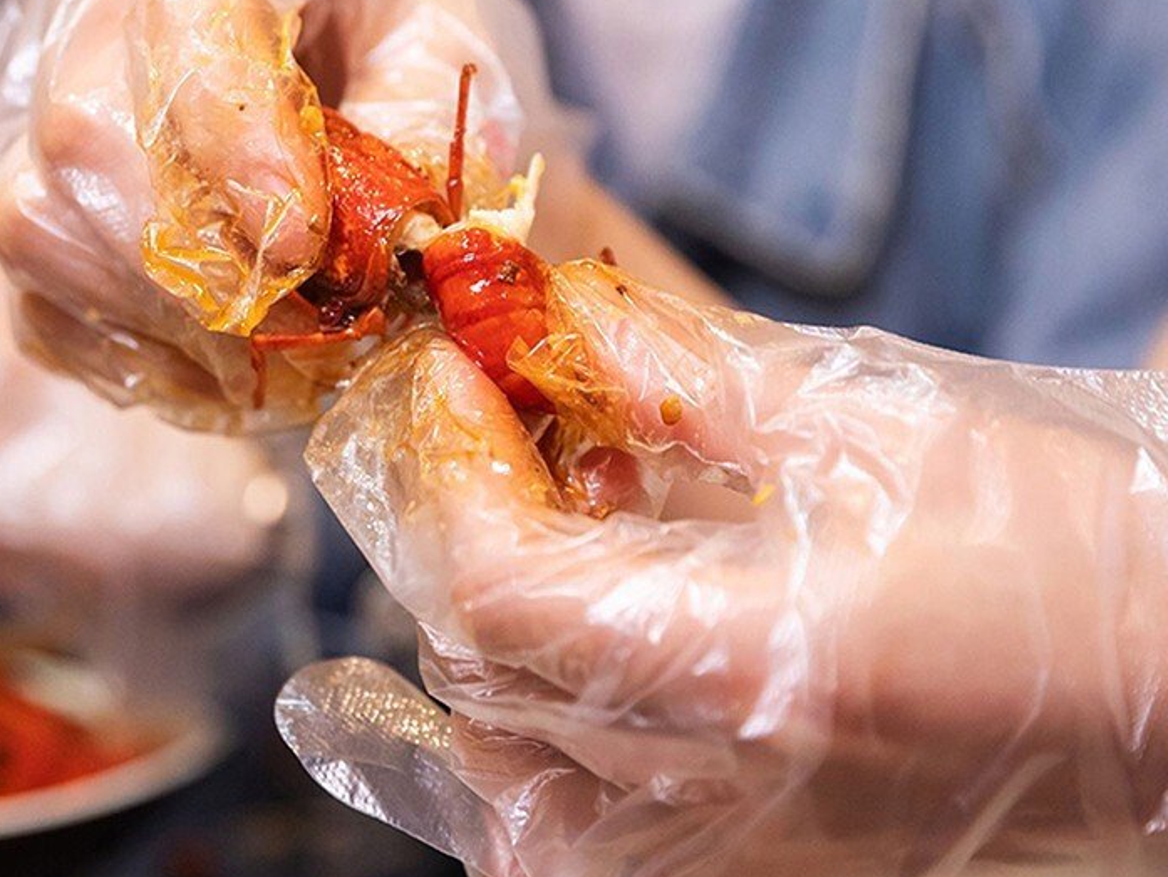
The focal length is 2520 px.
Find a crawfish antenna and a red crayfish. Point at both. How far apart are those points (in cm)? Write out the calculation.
Crawfish antenna: at (459, 148), depth ≈ 41.1 cm
Red crayfish: at (446, 272), depth ≈ 38.9 cm
Gap across the image ≈ 2.1 cm
Depth gap = 41.1 − 38.9 = 2.2 cm
Distance = √(gap across the image² + depth gap²) = √(2.1² + 2.2²) = 3.0 cm
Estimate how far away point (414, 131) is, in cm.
42.9
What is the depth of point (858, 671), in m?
0.33
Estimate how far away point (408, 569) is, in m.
0.35
